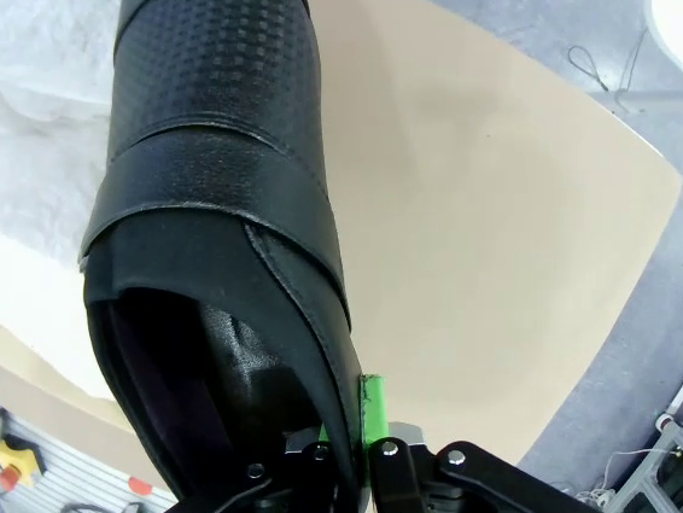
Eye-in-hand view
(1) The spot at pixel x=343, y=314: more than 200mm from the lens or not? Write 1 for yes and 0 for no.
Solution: 0
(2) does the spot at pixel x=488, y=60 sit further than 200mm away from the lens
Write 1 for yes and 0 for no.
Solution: 1
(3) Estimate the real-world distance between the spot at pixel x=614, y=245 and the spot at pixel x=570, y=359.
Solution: ~127mm
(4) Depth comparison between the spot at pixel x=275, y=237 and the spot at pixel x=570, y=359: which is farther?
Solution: That would be the spot at pixel x=570, y=359.
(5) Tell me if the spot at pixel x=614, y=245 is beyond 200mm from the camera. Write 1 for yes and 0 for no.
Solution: 1
